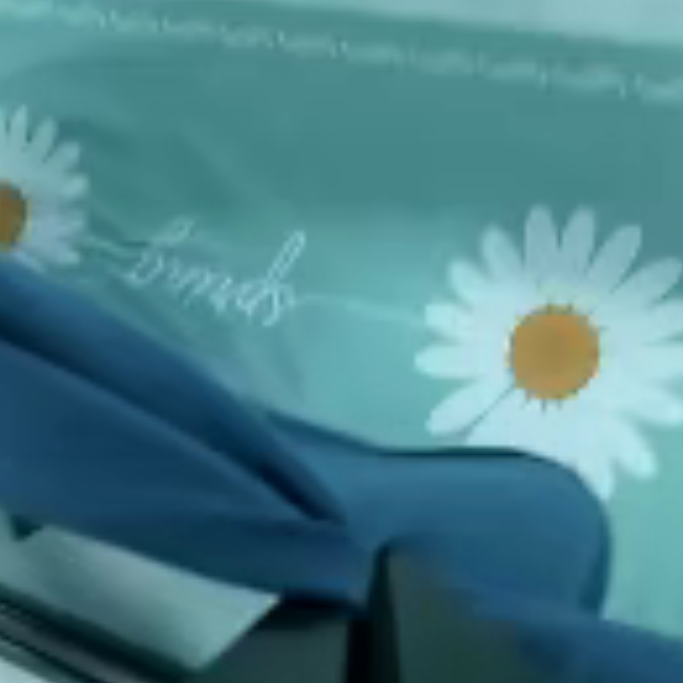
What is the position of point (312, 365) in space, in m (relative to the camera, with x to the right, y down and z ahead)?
(-0.013, 0.011, 0.535)

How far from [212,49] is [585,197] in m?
0.20

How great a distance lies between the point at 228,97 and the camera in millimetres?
576

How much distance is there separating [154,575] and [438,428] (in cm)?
15.7

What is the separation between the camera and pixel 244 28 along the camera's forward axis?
577 millimetres

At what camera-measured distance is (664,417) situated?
18.01 inches

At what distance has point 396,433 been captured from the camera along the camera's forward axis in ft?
1.68

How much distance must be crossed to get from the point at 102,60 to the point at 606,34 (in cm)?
26.1

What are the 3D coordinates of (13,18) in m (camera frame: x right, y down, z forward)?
(-0.175, -0.173, 0.647)

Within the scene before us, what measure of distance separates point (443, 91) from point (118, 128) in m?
0.18

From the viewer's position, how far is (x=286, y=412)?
1.768 feet

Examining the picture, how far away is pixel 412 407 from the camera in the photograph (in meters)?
0.51

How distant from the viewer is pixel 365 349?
0.52 meters

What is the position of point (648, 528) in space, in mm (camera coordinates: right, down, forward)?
(117, 71, 455)

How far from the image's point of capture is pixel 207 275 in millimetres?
568

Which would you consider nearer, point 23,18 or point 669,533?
point 669,533

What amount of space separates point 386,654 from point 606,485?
0.32 meters

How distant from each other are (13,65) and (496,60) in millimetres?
273

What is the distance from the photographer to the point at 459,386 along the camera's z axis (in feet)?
1.64
